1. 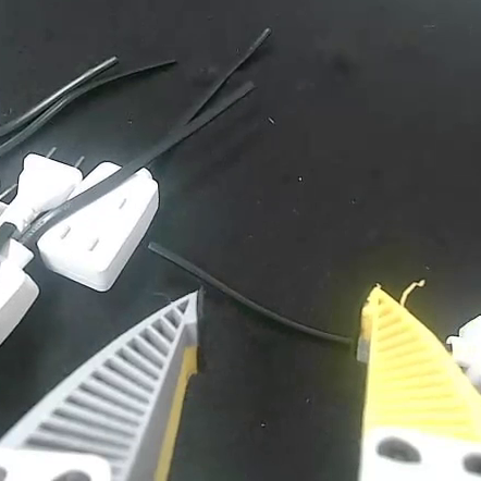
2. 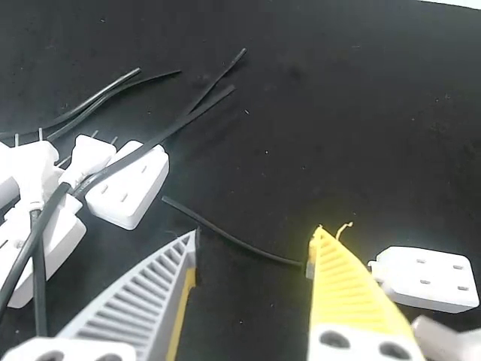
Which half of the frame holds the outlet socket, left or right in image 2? Left.
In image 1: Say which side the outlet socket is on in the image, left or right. Left.
